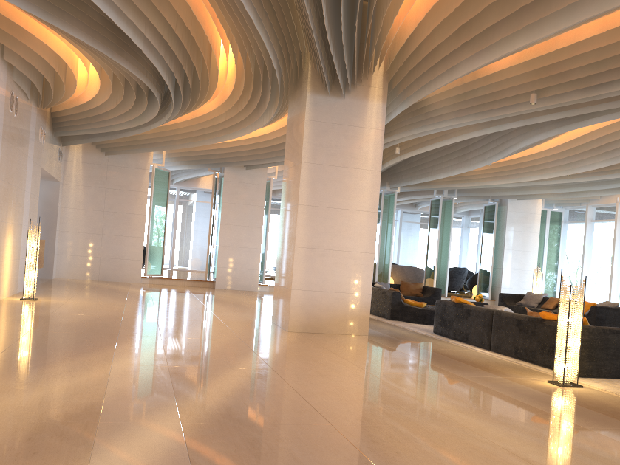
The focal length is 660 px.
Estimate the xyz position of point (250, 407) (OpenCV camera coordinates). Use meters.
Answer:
(-0.43, 1.26, 4.67)

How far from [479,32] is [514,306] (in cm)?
1037

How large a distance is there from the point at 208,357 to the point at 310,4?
3.69 m

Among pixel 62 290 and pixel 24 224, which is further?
pixel 62 290

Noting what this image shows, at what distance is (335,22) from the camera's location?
7.81m

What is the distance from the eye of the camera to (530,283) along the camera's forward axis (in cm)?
2143

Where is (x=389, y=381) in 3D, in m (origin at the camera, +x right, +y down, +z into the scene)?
(0.75, 1.41, 6.17)

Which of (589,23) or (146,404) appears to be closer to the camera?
(146,404)

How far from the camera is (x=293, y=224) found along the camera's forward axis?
9.85 m

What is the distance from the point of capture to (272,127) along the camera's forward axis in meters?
15.1

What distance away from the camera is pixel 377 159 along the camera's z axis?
32.7 feet

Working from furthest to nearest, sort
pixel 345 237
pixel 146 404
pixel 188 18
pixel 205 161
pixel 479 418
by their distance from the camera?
pixel 205 161
pixel 345 237
pixel 188 18
pixel 479 418
pixel 146 404

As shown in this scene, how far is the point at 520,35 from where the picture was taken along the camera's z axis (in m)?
6.99

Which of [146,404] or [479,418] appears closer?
[146,404]

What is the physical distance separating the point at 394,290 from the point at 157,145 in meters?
7.32

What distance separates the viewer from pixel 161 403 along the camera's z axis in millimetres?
4595

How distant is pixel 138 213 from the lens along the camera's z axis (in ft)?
61.1

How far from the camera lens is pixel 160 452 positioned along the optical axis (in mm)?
3500

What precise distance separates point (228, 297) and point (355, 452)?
12.1 metres

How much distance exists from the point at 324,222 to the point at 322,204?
26cm

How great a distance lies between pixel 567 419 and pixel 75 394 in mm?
3748

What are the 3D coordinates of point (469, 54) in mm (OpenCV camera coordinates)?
(1846, -2052, 7666)

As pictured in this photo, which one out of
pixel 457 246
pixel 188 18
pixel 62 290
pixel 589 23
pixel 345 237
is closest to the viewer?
pixel 589 23
